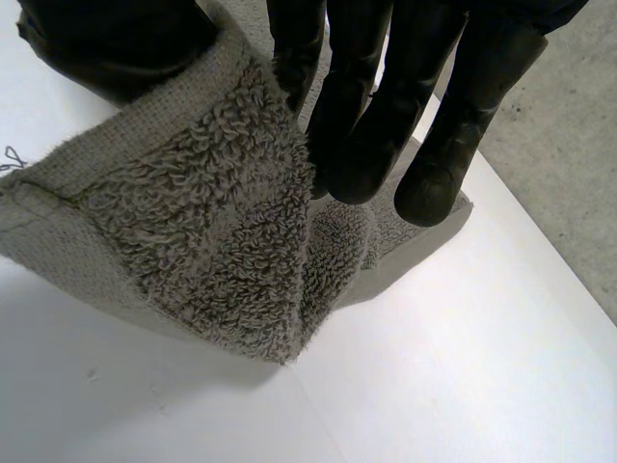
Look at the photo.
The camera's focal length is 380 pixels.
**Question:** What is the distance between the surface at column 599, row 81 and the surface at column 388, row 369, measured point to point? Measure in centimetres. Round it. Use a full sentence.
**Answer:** The distance separating the surface at column 599, row 81 and the surface at column 388, row 369 is roughly 53 cm.

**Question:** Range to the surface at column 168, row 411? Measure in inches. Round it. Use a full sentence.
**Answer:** The surface at column 168, row 411 lies at roughly 5 in from the camera.

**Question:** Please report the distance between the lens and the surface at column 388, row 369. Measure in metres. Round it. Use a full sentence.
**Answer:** From where the picture was taken, the surface at column 388, row 369 is about 0.20 m away.

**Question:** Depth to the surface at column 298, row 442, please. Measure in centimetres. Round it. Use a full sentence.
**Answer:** The distance between the lens and the surface at column 298, row 442 is 15 cm.

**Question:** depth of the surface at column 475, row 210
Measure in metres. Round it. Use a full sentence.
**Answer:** The camera sees the surface at column 475, row 210 at a depth of 0.43 m.

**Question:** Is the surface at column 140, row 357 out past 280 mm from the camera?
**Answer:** no

